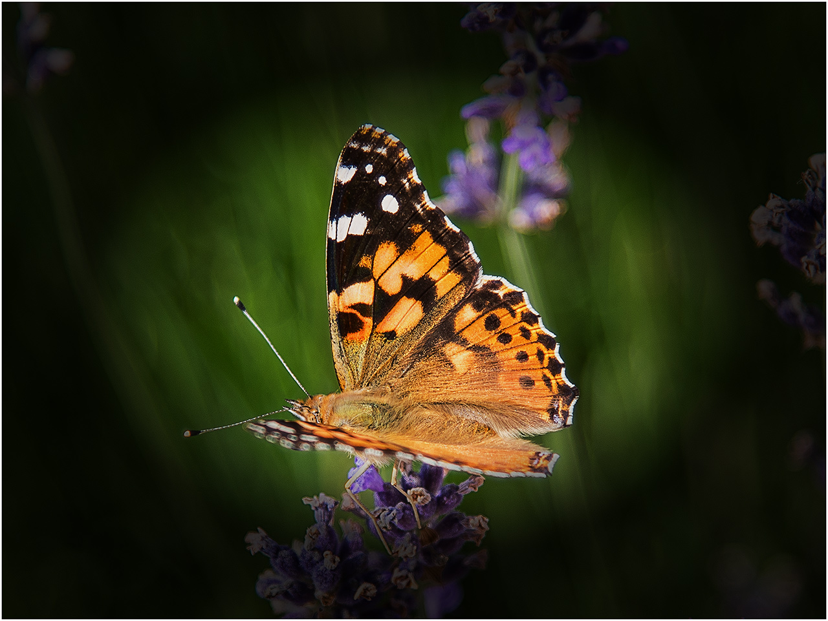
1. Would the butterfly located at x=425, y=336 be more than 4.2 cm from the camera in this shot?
Yep
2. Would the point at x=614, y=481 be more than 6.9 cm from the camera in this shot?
Yep
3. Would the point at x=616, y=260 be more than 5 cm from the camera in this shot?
Yep
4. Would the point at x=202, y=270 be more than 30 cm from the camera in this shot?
Nope
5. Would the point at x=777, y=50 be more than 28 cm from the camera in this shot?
Nope
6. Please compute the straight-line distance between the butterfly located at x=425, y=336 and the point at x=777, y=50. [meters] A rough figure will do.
Approx. 0.08 m
